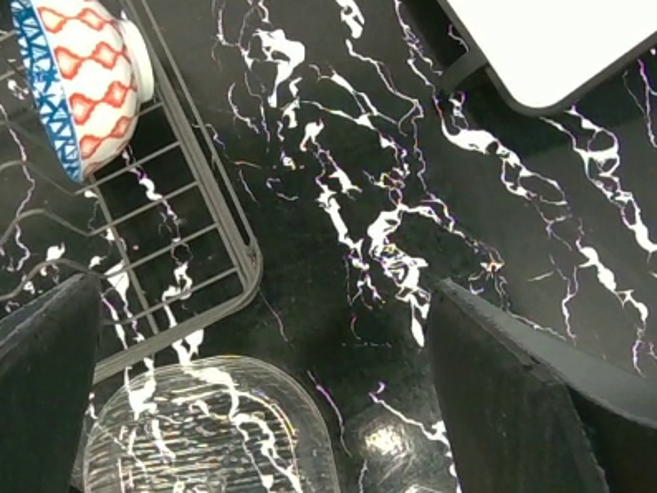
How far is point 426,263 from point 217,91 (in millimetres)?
180

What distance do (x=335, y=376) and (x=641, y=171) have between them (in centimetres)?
22.7

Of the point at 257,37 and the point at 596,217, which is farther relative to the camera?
the point at 257,37

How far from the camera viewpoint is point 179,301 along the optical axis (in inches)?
16.11

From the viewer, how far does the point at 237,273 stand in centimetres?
41.2

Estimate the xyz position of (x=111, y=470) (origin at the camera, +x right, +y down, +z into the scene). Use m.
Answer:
(-0.133, 0.137, 0.391)

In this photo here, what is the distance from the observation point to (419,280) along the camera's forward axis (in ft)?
1.338

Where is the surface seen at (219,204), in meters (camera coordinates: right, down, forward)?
(-0.071, -0.027, 0.415)

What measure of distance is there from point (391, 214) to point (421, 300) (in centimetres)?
5.7

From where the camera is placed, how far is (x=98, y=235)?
1.371ft

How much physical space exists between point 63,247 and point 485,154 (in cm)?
28.2

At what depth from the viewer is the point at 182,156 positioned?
426 millimetres

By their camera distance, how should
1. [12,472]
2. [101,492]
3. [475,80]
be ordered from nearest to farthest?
[12,472] → [101,492] → [475,80]

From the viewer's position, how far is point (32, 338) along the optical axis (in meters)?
0.105

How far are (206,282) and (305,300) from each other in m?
0.064

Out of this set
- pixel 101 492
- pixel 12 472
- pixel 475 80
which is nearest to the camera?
pixel 12 472

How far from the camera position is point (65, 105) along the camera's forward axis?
1.071 feet

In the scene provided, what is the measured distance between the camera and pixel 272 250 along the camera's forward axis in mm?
414

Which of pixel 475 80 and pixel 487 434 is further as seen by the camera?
pixel 475 80

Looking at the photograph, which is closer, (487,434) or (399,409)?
(487,434)

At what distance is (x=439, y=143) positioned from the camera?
423mm

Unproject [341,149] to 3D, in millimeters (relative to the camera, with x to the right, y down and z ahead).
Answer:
(8, -63, 424)

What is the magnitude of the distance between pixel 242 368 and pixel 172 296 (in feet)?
0.208
